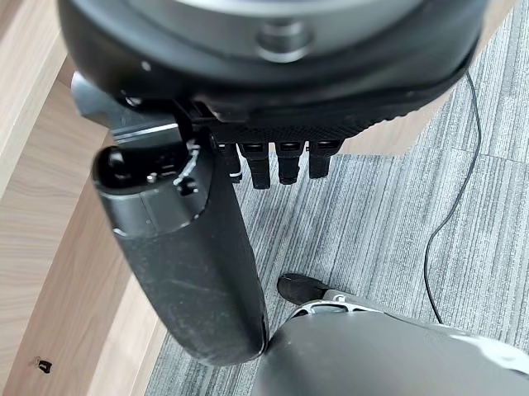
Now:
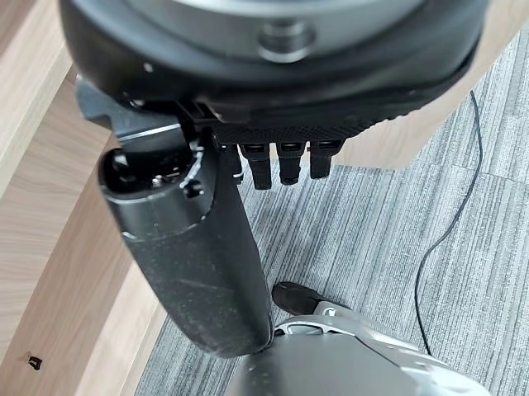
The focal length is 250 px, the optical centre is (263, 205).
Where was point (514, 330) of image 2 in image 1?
[521, 309]
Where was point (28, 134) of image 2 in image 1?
[24, 134]
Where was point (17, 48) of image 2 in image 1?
[8, 47]
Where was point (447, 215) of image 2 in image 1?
[449, 199]
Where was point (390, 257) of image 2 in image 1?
[394, 244]
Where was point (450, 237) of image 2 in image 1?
[452, 220]
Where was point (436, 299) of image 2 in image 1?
[441, 282]
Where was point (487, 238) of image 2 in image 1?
[489, 220]
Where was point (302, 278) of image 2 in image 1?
[307, 269]
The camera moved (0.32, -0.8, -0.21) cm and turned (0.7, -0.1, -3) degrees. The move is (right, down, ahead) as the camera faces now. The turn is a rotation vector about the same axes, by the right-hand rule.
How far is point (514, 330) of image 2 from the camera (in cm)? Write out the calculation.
In image 1: (521, 309)
Lens distortion: small
Corrected for the turn = (521, 309) rotated by (-0.7, 0.1, 3) degrees = (517, 326)
Disparity in y = 326 - 330 = -4 px, too small to triangulate
Estimated depth ≈ 49.6 cm
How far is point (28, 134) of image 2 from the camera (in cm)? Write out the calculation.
In image 1: (24, 134)
Lens distortion: small
Corrected for the turn = (24, 134) rotated by (-0.7, 0.1, 3) degrees = (30, 125)
Disparity in y = 125 - 134 = -9 px, too small to triangulate
Estimated depth ≈ 22.9 cm
